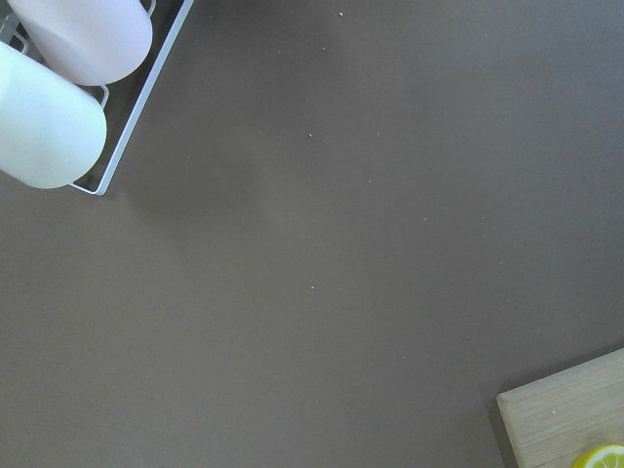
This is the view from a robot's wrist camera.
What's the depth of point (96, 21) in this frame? 27.0 cm
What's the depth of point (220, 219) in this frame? 39.9 cm
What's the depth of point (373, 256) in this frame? 40.4 cm
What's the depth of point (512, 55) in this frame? 40.9 cm
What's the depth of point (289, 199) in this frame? 40.1 cm
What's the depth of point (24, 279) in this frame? 39.3 cm
